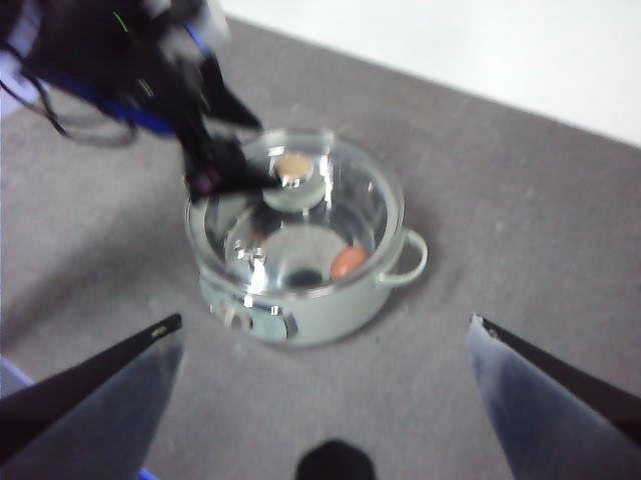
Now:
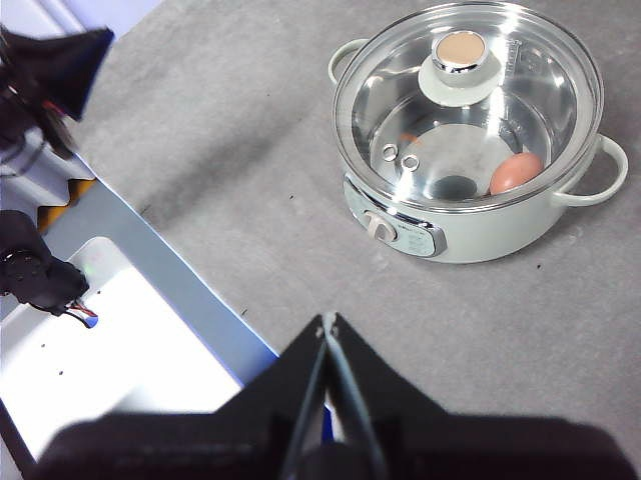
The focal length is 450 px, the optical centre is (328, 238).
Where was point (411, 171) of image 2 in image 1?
[262, 266]
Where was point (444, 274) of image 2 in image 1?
[300, 357]
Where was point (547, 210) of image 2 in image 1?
[375, 291]
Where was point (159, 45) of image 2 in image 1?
[1, 156]
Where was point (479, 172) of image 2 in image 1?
[321, 263]
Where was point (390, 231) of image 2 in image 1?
[245, 321]
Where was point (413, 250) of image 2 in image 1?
[268, 336]
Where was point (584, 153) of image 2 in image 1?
[395, 243]
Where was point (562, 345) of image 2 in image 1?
[403, 408]
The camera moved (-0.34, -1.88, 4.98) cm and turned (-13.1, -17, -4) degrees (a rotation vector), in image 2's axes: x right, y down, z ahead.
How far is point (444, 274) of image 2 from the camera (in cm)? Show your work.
Same point in image 1: (300, 357)
Lens distortion: small
Corrected for the turn = (300, 357) rotated by (13.1, 17, 4) degrees = (430, 255)
Parallax in y = 255 - 274 = -19 px
Pixels from centre = 255 - 238 = 17 px
Depth = (focal length * move down - pixels from centre * move ahead) / parallax = (450 * (-1.88) - 17 * 4.98) / (-19) = (-846 - 84.66) / (-19) = -930.66 / (-19) = 49.0 cm
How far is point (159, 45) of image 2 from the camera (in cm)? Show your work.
Same point in image 1: (1, 156)
Lens distortion: small
Corrected for the turn = (1, 156) rotated by (13.1, 17, 4) degrees = (168, 47)
Parallax in x = 168 - 159 = 9 px, too small to triangulate
Depth by eye ≈ 76.6 cm
